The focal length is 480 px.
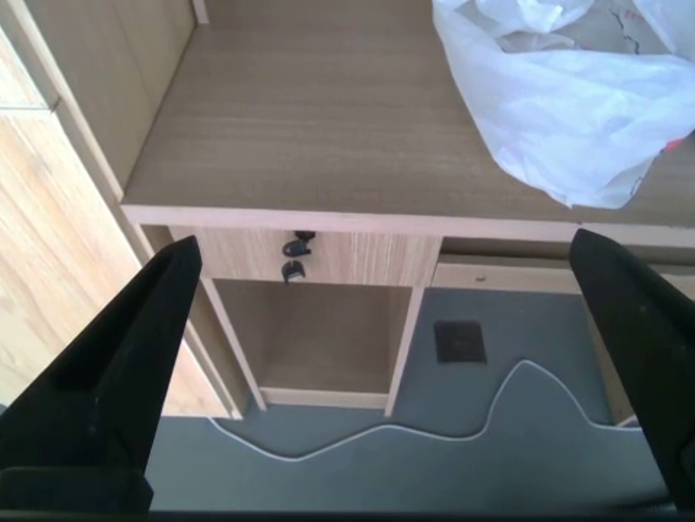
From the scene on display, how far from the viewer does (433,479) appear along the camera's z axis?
98.6cm

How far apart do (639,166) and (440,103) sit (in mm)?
216

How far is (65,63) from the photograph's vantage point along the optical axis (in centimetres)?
37.1

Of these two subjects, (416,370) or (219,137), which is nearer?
(219,137)

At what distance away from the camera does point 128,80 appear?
470 millimetres

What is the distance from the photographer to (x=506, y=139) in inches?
17.74

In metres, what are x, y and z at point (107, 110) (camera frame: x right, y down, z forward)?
(-0.217, -0.136, 0.435)

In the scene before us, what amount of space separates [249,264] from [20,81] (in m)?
0.273

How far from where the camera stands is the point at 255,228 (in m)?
0.474

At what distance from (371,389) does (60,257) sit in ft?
2.021

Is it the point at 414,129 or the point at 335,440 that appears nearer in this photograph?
the point at 414,129

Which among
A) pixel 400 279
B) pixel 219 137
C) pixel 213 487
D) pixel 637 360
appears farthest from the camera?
pixel 213 487

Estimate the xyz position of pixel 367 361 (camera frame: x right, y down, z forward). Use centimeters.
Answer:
(4.1, 20.7, 97.9)

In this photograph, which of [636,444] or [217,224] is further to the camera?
[636,444]

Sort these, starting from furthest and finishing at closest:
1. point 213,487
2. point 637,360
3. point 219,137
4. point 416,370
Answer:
point 416,370 > point 213,487 > point 219,137 > point 637,360

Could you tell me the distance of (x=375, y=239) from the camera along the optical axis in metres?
0.510

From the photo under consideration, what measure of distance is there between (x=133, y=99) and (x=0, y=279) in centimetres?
27.9

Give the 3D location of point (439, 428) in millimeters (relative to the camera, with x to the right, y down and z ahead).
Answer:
(202, 366, 1045)

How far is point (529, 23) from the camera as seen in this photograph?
59.1 cm

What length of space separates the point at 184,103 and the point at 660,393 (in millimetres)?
556

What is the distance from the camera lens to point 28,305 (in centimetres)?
60.7

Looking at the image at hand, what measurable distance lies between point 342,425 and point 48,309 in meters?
0.639

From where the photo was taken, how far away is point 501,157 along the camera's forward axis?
1.496 feet
